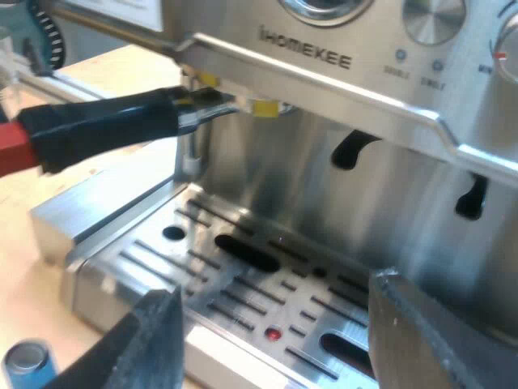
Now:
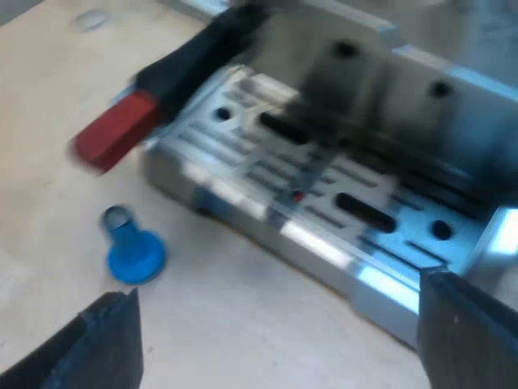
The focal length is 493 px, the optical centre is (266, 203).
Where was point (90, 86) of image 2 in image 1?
[0, 196]
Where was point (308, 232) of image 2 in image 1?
[292, 387]
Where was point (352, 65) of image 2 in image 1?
[331, 185]
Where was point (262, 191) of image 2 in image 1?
[230, 327]
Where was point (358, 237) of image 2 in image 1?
out of view
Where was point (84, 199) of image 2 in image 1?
out of view
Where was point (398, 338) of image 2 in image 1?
out of view
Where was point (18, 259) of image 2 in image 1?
out of view
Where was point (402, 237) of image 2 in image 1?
out of view
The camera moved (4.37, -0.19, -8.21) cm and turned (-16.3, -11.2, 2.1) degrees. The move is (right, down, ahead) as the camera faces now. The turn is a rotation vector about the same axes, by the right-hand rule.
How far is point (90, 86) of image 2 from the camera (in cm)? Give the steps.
Match in image 1: (0, 196)
Lens distortion: small
Corrected for the turn = (0, 196) rotated by (16.3, 11.2, -2.1) degrees = (104, 65)
Parallax in y = 65 - 86 = -21 px
Pixels from centre = 65 - 203 = -138 px
Depth = (focal length * move down - pixels from centre * move ahead) / parallax = (493 * (-0.19) - (-138) * (-8.21)) / (-21) = (-93.67 - 1132.98) / (-21) = -1226.65 / (-21) = 58.4 cm
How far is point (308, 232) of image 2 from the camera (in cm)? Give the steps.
Match in image 1: (292, 387)
Lens distortion: small
Corrected for the turn = (292, 387) rotated by (16.3, 11.2, -2.1) degrees = (391, 239)
Parallax in x = 391 - 308 = 83 px
Pixels from centre = 391 - 266 = 125 px
Depth = (focal length * move right - pixels from centre * move ahead) / parallax = (493 * 4.37 - 125 * (-8.21)) / 83 = (2154.41 - (-1026.25)) / 83 = 3180.66 / 83 = 38.3 cm
